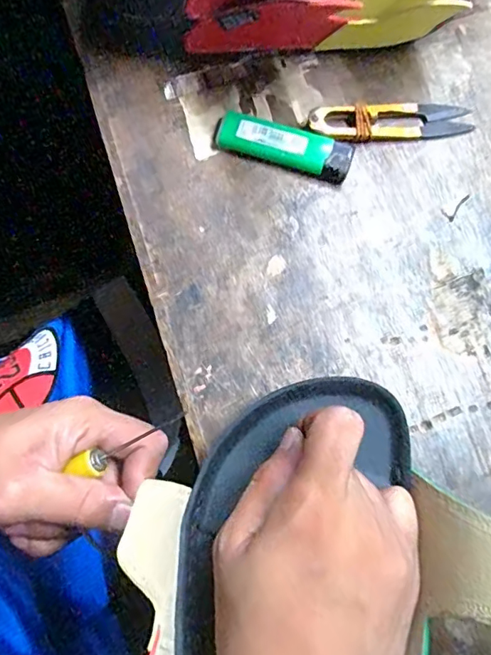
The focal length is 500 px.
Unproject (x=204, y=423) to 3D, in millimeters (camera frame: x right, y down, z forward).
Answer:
(-22, 52, 271)

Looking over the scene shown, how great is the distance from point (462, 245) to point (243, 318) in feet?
0.448

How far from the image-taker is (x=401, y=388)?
0.903ft

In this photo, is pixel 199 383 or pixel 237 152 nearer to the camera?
pixel 199 383

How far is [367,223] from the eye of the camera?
0.973ft

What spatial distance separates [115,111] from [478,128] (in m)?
0.226

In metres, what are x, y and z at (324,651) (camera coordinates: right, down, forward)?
(0.030, 0.124, 0.190)

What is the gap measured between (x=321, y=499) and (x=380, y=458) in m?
0.067

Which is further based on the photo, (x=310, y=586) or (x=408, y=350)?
(x=408, y=350)

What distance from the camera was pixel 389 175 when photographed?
11.92 inches

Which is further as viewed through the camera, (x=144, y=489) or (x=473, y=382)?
(x=473, y=382)

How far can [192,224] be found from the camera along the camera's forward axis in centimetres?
29.6

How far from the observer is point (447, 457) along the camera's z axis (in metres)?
0.268

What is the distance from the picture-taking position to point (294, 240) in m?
0.294

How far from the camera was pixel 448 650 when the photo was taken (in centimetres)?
24.7

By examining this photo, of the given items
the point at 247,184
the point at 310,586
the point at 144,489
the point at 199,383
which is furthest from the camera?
the point at 247,184

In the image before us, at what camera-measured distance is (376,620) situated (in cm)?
19.8

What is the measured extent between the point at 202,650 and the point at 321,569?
0.090 metres

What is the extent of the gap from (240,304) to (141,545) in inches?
5.34

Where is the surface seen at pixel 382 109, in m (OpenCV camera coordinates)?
(0.085, -0.134, 0.307)

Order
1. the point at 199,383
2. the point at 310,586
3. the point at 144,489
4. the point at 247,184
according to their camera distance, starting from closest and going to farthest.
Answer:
the point at 310,586, the point at 144,489, the point at 199,383, the point at 247,184

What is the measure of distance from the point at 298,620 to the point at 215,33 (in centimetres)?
30.2

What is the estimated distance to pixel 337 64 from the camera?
1.041ft
